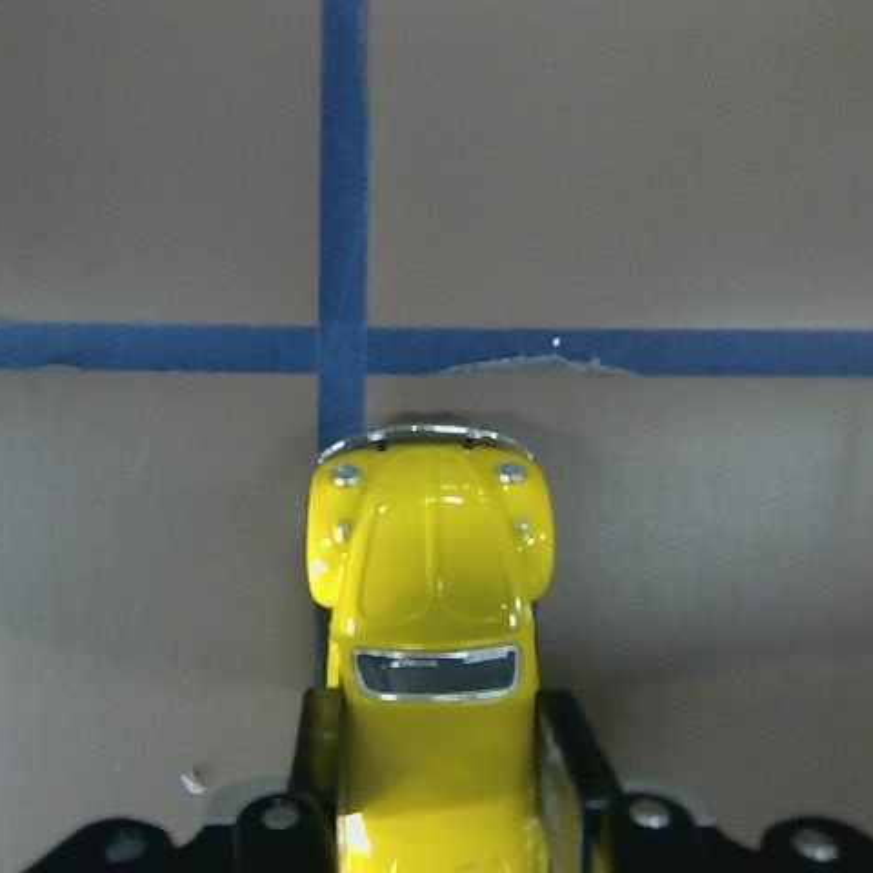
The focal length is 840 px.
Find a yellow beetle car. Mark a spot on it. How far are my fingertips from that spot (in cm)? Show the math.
Where the fingertips would meet: pixel (437, 742), depth: about 16.0 cm
Yellow beetle car: pixel (430, 517), depth: about 15.0 cm
Ahead = object depth - fingertip depth = 15.0 - 16.0 = -1.0 cm
Right of the fingertips: about -0.2 cm
Down from the fingertips: about -4.4 cm
Total distance = sqrt(ahead^2 + right^2 + down^2) = sqrt((-1.0)^2 + (-0.2)^2 + (-4.4)^2) = 4.5 cm
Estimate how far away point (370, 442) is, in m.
0.166
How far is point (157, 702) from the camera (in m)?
0.185
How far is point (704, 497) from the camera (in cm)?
18.0
